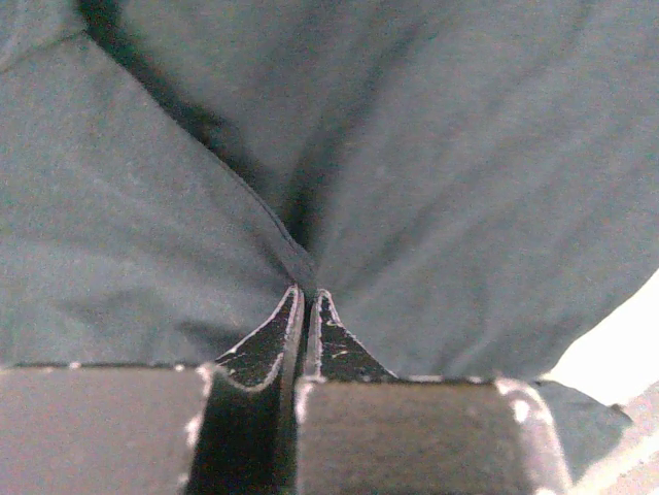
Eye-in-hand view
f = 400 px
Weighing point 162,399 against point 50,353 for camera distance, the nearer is point 162,399.
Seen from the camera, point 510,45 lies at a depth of 156 mm.
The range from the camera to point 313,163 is 162 mm.
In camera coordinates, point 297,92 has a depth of 150 mm.
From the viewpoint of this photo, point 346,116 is 157 mm away.
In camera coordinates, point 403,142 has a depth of 165 mm.
